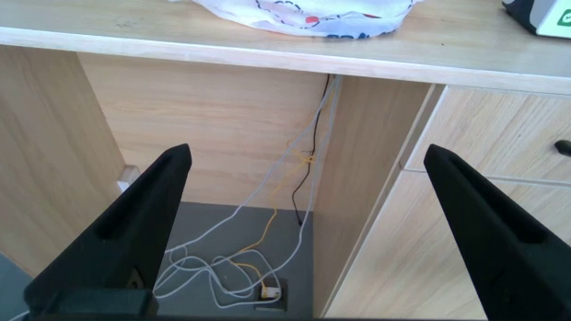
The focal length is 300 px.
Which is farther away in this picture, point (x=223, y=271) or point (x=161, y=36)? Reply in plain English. Comparing point (x=223, y=271) with point (x=161, y=36), the object at greater depth is point (x=223, y=271).
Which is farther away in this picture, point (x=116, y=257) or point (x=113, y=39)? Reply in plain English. Comparing point (x=116, y=257) with point (x=113, y=39), the object at greater depth is point (x=113, y=39).
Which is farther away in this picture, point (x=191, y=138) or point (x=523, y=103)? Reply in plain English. Comparing point (x=191, y=138) with point (x=523, y=103), the object at greater depth is point (x=191, y=138).
